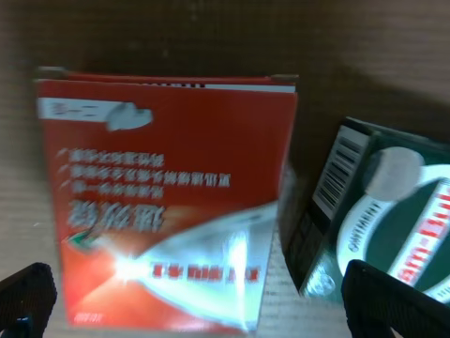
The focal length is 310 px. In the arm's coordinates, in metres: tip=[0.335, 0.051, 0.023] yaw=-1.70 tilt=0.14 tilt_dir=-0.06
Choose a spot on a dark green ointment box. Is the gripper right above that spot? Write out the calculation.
Dark green ointment box: at (396, 214)
Spot straight below the gripper: (188, 269)
Error right in the image ≈ 0.065 m
Error up in the image ≈ 0.020 m
Image right, in the arm's axes = (cos(yaw), sin(yaw)) = (cos(-1.70), sin(-1.70)) = (-0.129, -0.992)
Image up, in the arm's axes = (-sin(yaw), cos(yaw)) = (0.992, -0.129)
Move = error right · image right + error up · image up = 0.065 · (-0.129, -0.992) + 0.020 · (0.992, -0.129) = (0.011, -0.067) m
New position = tip + move = (0.335, 0.051) + (0.011, -0.067) = (0.346, -0.016) m
Distance to move = √(0.011² + (-0.067)²) = 0.068 m
Lined up (within 0.02 m)? 0.068 ≥ 0.02, so no
